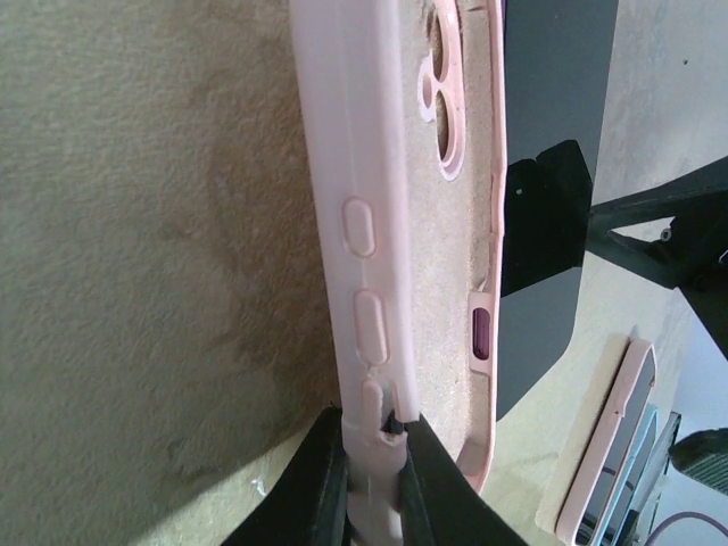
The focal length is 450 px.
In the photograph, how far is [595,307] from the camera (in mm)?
240

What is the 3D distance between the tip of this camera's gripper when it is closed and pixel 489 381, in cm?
6.1

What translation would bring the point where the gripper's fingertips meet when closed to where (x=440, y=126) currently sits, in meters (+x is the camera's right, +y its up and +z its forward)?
(0.016, 0.067, 0.005)

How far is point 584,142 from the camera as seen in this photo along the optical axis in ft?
0.554

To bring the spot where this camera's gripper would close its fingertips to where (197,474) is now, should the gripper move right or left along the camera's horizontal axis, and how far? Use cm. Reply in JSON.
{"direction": "left", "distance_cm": 3.3}

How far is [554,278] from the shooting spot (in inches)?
6.96

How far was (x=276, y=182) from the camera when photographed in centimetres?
8.0

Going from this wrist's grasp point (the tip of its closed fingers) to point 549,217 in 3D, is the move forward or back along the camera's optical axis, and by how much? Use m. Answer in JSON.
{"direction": "forward", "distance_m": 0.065}

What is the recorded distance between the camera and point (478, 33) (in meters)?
0.101

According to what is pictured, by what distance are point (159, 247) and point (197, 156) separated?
0.015m

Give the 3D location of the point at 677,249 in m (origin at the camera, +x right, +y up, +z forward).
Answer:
(0.139, 0.011, 0.196)

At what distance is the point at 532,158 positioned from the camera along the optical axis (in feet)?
0.464

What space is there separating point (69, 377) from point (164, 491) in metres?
0.029

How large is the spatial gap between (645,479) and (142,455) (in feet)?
2.165

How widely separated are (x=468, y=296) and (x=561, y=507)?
0.236m

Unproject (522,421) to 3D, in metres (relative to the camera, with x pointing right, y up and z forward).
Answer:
(0.070, -0.066, 0.199)

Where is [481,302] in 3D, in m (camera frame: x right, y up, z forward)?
(0.034, -0.008, 0.132)

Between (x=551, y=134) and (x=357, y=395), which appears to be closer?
(x=357, y=395)

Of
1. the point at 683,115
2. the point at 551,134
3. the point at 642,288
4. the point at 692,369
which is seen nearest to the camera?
the point at 551,134

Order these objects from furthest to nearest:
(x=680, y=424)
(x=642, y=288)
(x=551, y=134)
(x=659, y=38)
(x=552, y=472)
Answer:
(x=680, y=424)
(x=642, y=288)
(x=552, y=472)
(x=659, y=38)
(x=551, y=134)

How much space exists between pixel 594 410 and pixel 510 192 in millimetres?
220

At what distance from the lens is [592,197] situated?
182 mm

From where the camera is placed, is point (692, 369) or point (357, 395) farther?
point (692, 369)

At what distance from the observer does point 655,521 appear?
2.456 ft

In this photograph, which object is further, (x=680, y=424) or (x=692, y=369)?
(x=680, y=424)

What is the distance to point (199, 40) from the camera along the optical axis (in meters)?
0.065

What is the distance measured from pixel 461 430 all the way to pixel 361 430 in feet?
0.270
